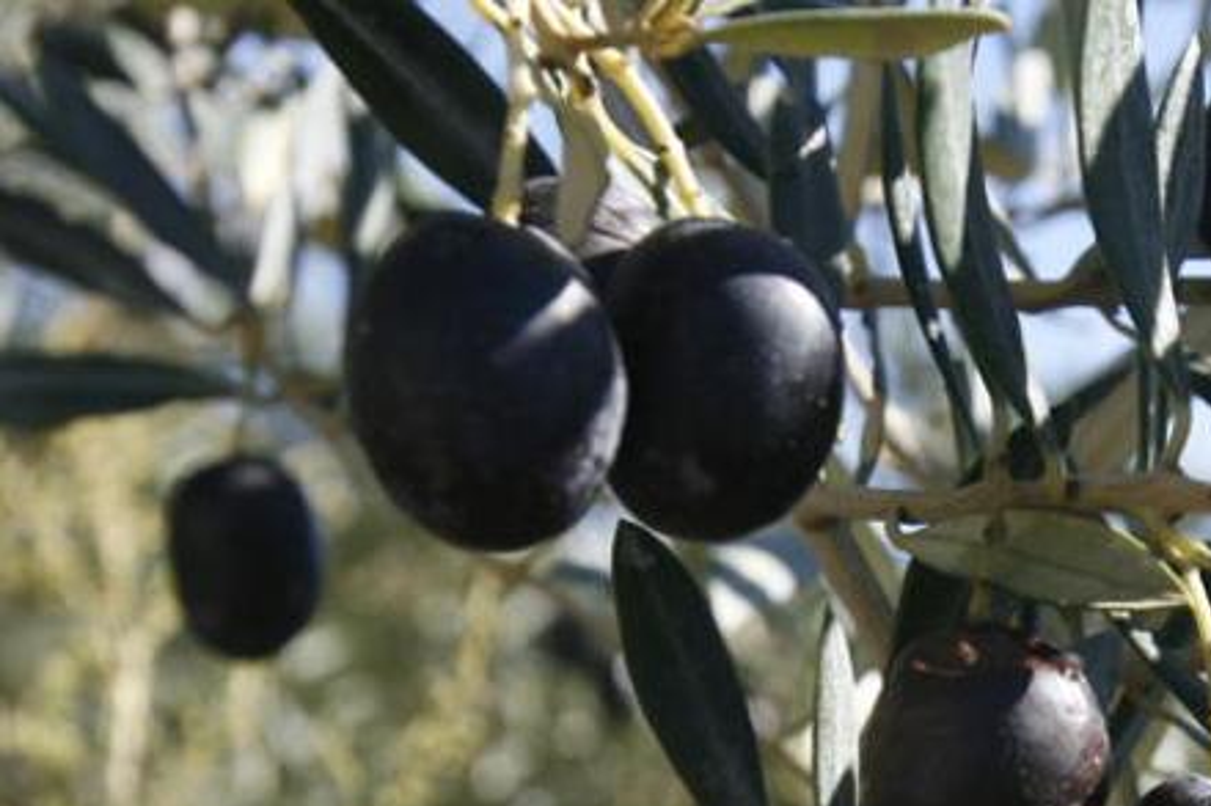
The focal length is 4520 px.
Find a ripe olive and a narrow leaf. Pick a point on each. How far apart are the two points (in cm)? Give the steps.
Ripe olive: pixel (483, 380), depth ≈ 29.9 cm
Narrow leaf: pixel (689, 689), depth ≈ 36.1 cm
Difference across the image ≈ 2.1 cm
Depth difference = 36.1 - 29.9 = 6.2 cm
Total distance = √(difference across the image² + depth difference²) = √(2.1² + 6.2²) = 6.5 cm
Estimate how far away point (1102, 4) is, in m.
0.34
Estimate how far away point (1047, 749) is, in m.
0.32
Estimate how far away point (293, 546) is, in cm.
48.3
